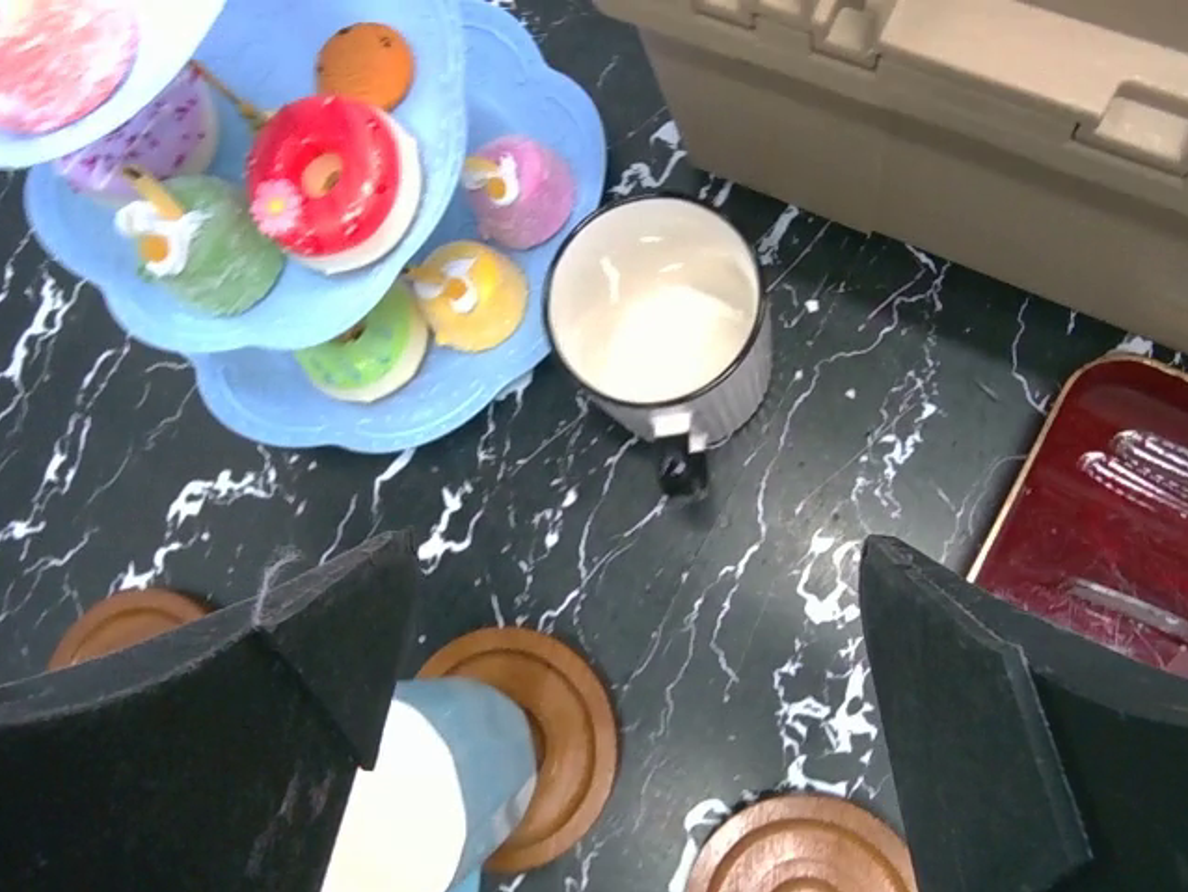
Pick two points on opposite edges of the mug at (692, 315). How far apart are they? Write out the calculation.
True span: about 8.1 cm
Endpoints: (591, 397), (757, 265)
Apparent span = sqrt((757 - 591)^2 + (397 - 265)^2) = 212 px
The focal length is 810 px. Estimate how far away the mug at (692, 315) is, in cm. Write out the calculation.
Depth = focal length * true span / apparent span = 810 * 8.1 / 212 = 30.9 cm
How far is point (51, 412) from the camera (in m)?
0.461
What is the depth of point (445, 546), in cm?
40.9
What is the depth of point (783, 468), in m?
0.389
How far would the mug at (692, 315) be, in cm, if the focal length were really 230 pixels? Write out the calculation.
Depth = focal length * true span / apparent span = 230 * 8.1 / 212 = 8.8 cm
